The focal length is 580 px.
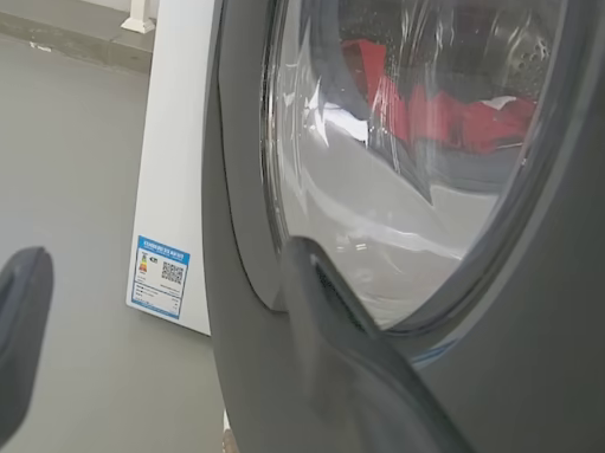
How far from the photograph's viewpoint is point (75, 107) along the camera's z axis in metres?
1.073

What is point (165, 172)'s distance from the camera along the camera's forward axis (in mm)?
570

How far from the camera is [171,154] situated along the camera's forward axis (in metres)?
0.557

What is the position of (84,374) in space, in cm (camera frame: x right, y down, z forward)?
(-23.3, 16.2, 61.2)

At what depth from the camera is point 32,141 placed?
3.098ft

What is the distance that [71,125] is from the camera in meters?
1.011

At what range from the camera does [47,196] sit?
830 millimetres

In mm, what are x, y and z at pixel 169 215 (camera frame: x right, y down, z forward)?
(-138, -9, 597)

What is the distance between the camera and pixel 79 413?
57.5 cm

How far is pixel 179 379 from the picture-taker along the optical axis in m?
0.646

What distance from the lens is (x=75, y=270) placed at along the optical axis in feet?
2.374
